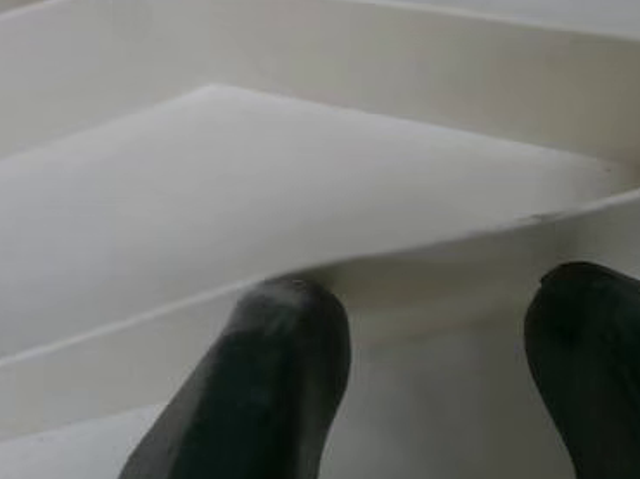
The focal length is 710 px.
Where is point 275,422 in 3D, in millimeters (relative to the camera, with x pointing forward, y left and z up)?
(65, 4, -17)

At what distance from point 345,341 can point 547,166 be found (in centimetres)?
6.3

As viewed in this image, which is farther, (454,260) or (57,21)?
(57,21)

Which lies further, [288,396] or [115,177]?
[115,177]

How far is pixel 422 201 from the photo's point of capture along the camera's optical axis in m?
0.13

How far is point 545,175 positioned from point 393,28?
42 millimetres

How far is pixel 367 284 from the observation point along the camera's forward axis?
10.2cm

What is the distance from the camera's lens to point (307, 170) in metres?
0.15

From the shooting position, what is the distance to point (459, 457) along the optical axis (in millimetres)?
92

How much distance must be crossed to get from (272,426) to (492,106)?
0.09 m

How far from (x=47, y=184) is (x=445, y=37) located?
0.10 metres

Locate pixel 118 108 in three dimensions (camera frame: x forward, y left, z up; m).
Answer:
(0.168, 0.046, 0.031)

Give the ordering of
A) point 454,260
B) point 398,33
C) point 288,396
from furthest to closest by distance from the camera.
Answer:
point 398,33
point 454,260
point 288,396

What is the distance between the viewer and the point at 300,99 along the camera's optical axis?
15.7 cm

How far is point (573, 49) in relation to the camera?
0.12 metres

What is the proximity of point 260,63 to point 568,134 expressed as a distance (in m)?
0.07

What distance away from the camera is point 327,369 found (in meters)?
0.08

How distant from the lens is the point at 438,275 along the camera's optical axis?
0.327 feet

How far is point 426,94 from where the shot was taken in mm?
141

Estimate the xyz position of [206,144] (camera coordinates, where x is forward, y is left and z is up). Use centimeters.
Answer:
(15.9, 2.5, 2.1)

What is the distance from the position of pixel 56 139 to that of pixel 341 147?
0.07 meters

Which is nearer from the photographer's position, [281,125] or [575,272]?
[575,272]

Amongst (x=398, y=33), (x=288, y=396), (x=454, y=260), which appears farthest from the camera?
(x=398, y=33)
